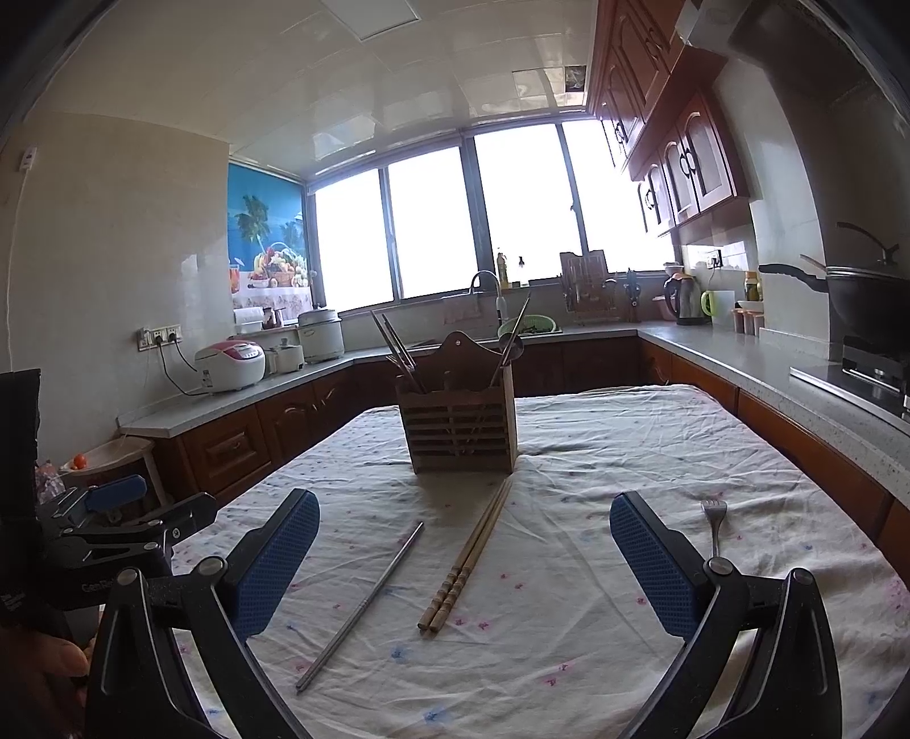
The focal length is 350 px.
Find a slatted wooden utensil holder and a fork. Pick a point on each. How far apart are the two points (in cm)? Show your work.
Slatted wooden utensil holder: at (459, 427), depth ≈ 45.1 cm
Fork: at (715, 509), depth ≈ 25.6 cm
Gap in the image plane ≈ 25.4 cm
Depth gap = 45.1 - 25.6 = 19.5 cm
Straight-line distance = √(gap in the image plane² + depth gap²) = √(25.4² + 19.5²) = 32.0 cm
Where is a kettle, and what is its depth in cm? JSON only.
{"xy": [681, 291], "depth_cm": 135.7}
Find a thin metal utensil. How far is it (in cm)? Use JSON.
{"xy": [333, 645], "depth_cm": 19.4}
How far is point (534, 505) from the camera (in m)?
0.36
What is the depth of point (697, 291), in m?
1.32
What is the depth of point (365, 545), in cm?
32.4
